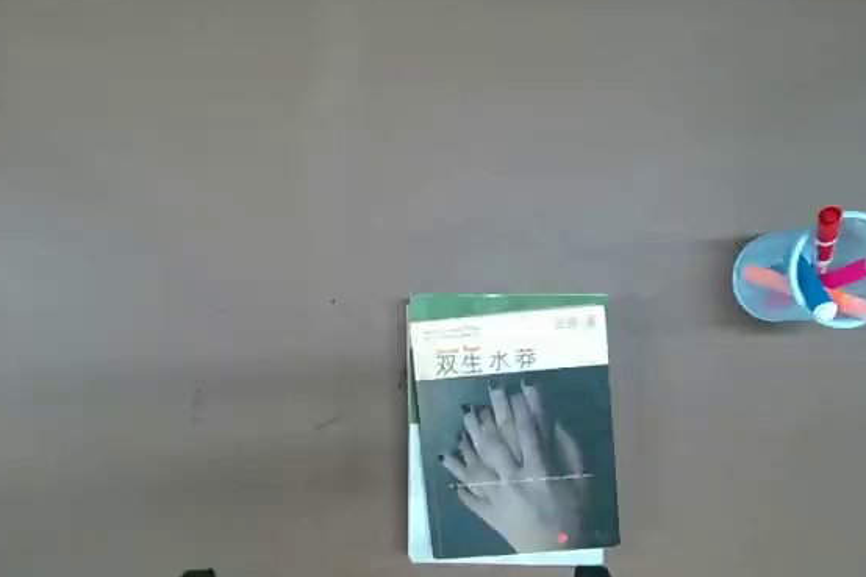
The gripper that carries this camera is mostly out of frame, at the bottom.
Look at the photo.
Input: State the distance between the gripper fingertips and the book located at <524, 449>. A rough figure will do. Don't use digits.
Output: Thirty-eight centimetres
